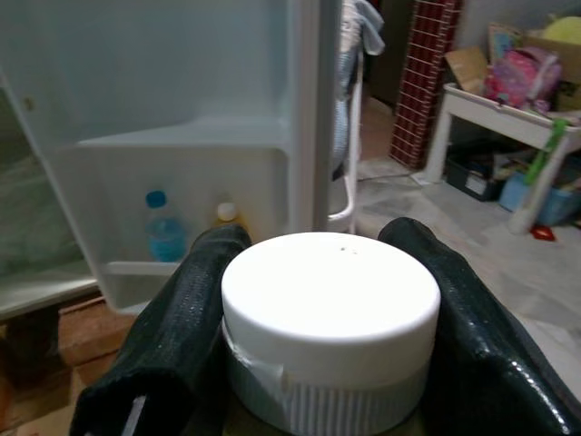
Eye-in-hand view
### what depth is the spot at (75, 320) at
Relative to the camera, the spot at (75, 320) sits at a depth of 772 mm.

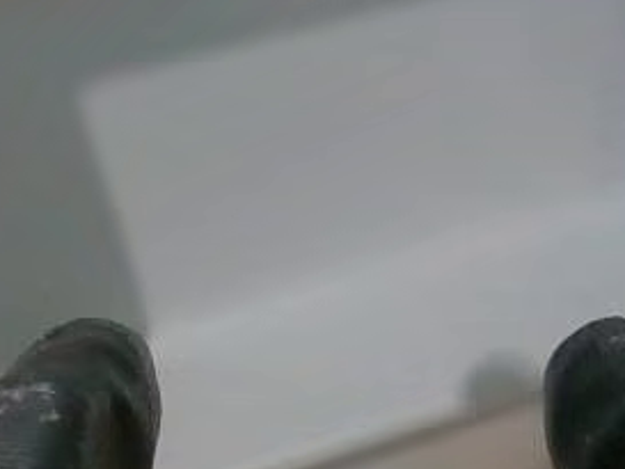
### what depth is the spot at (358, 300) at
Relative to the camera, the spot at (358, 300) sits at a depth of 356 mm.

